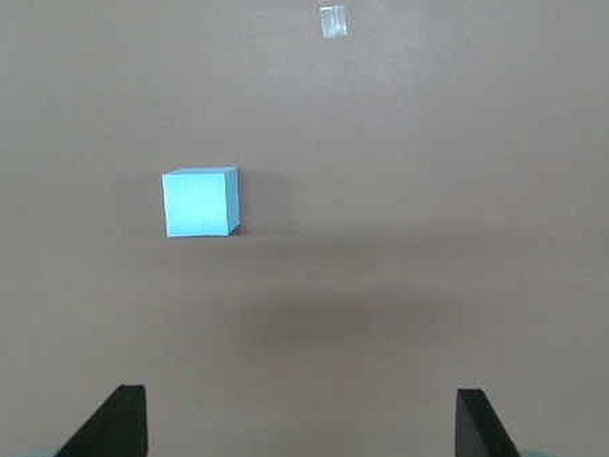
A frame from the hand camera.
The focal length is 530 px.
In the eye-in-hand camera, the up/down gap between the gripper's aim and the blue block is 3 cm up.
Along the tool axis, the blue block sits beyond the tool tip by 34 cm.
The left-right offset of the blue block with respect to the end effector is 12 cm left.
